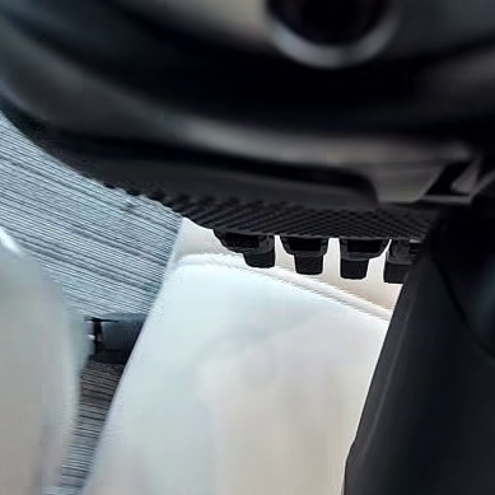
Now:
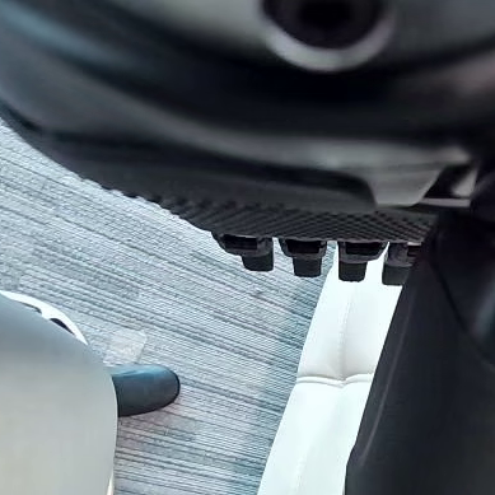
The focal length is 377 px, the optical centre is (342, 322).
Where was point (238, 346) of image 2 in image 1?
[107, 262]
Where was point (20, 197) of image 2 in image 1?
out of view
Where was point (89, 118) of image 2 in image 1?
on the gripper
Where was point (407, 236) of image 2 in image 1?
on the gripper
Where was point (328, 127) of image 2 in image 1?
on the gripper
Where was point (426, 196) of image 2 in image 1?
on the gripper
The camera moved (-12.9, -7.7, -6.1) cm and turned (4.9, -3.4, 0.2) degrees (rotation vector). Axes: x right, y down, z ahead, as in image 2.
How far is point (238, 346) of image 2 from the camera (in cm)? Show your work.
Match in image 1: (107, 262)
Lens distortion: small
Corrected for the turn = (107, 262) rotated by (-4.9, 3.4, -0.2) degrees = (139, 297)
Parallax in x = 139 − 238 = -99 px
Pixels from centre = 139 − 342 = -203 px
Depth = (focal length × move right − pixels from centre × move ahead) ÷ parallax = (377 × (-12.9) − (-203) × (-6.1)) ÷ (-99) = (-4863.3 − 1238.3) ÷ (-99) = -6101.6 ÷ (-99) = 61.6 cm
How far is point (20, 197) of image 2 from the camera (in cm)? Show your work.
Match in image 1: out of view, so can't triangulate
Depth ≈ 51.7 cm
